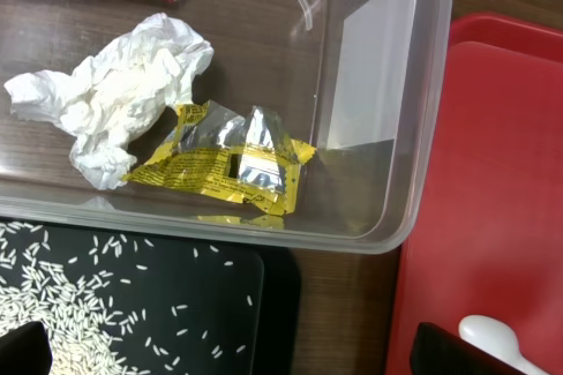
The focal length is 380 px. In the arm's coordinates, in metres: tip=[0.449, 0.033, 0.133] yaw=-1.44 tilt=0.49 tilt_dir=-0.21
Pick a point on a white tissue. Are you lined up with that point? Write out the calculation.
White tissue: at (103, 103)
Where the gripper would land: (192, 264)
Error right in the image ≈ -0.049 m
Error up in the image ≈ 0.088 m
Image right, in the arm's axes = (cos(yaw), sin(yaw)) = (cos(-1.44), sin(-1.44)) = (0.130, -0.991)
Image up, in the arm's axes = (-sin(yaw), cos(yaw)) = (0.991, 0.130)
Move = error right × image right + error up × image up = -0.049 × (0.130, -0.991) + 0.088 × (0.991, 0.130) = (0.081, 0.060) m
Goal = tip + move = (0.449, 0.033) + (0.081, 0.060) = (0.530, 0.093) m
Distance to move = √(0.081² + 0.060²) = 0.101 m
Lined up (within 0.02 m)? 0.101 ≥ 0.02, so no
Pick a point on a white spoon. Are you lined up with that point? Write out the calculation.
White spoon: at (485, 332)
Where the gripper would land: (192, 264)
Error right in the image ≈ 0.213 m
Error up in the image ≈ -0.052 m
Image right, in the arm's axes = (cos(yaw), sin(yaw)) = (cos(-1.44), sin(-1.44)) = (0.130, -0.991)
Image up, in the arm's axes = (-sin(yaw), cos(yaw)) = (0.991, 0.130)
Move = error right × image right + error up × image up = 0.213 × (0.130, -0.991) + (-0.052) × (0.991, 0.130) = (-0.024, -0.218) m
Goal = tip + move = (0.449, 0.033) + (-0.024, -0.218) = (0.425, -0.185) m
Distance to move = √((-0.024)² + (-0.218)²) = 0.219 m
Lined up (within 0.02 m)? 0.219 ≥ 0.02, so no
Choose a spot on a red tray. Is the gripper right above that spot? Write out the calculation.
Red tray: at (503, 247)
Where the gripper would land: (192, 264)
Error right in the image ≈ 0.234 m
Error up in the image ≈ 0.010 m
Image right, in the arm's axes = (cos(yaw), sin(yaw)) = (cos(-1.44), sin(-1.44)) = (0.130, -0.991)
Image up, in the arm's axes = (-sin(yaw), cos(yaw)) = (0.991, 0.130)
Move = error right × image right + error up × image up = 0.234 × (0.130, -0.991) + 0.010 × (0.991, 0.130) = (0.040, -0.231) m
Goal = tip + move = (0.449, 0.033) + (0.040, -0.231) = (0.489, -0.198) m
Distance to move = √(0.040² + (-0.231)²) = 0.234 m
Lined up (within 0.02 m)? 0.234 ≥ 0.02, so no
